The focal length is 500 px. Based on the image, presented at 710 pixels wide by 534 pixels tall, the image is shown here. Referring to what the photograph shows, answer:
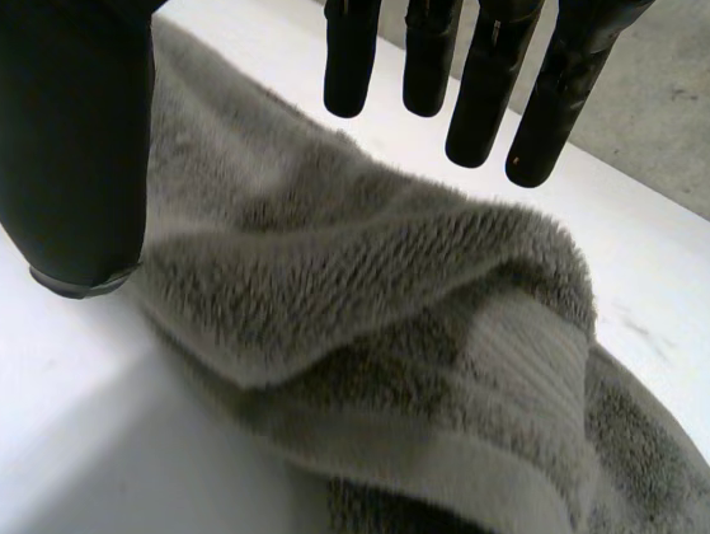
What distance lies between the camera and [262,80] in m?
0.385

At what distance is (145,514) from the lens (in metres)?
0.138

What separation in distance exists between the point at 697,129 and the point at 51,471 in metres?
0.699

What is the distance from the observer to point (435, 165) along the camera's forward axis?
1.294ft

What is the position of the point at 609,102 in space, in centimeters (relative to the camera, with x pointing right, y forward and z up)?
(31.2, 61.2, 20.2)

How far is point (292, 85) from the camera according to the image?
40.4cm

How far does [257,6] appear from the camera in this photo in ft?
1.788

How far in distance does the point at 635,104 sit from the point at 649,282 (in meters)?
0.320

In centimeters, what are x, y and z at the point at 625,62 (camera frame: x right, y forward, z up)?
(32.0, 58.6, 24.1)

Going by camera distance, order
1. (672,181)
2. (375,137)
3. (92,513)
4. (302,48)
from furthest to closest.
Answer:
(672,181), (302,48), (375,137), (92,513)

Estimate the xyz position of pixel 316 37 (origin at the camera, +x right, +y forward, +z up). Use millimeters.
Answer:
(-42, 545, 255)

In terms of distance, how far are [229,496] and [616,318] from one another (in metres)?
0.270

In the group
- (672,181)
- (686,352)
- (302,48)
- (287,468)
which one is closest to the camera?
(287,468)

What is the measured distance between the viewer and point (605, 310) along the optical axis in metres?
0.324

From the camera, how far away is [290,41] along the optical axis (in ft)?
1.613

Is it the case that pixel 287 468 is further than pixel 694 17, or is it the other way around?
pixel 694 17

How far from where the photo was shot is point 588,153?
0.645 metres

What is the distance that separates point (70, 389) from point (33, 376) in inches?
0.45

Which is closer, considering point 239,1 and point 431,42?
point 431,42

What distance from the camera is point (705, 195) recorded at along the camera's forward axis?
0.616 m

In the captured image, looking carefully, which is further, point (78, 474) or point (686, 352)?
point (686, 352)

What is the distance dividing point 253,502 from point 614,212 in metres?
0.458

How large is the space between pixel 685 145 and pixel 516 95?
0.679 feet
